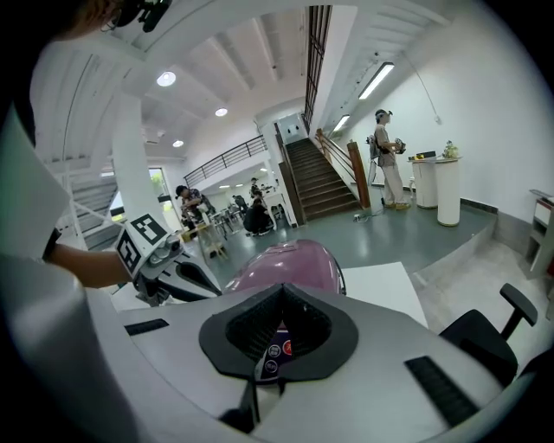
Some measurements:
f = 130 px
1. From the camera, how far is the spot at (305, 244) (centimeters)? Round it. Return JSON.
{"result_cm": 33}
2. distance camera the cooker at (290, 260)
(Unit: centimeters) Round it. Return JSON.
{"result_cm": 28}
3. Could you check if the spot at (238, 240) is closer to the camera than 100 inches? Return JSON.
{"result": false}
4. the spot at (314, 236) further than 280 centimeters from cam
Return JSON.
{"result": false}
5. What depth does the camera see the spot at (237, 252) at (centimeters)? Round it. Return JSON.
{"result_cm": 243}
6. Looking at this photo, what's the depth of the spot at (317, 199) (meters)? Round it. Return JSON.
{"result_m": 2.93}
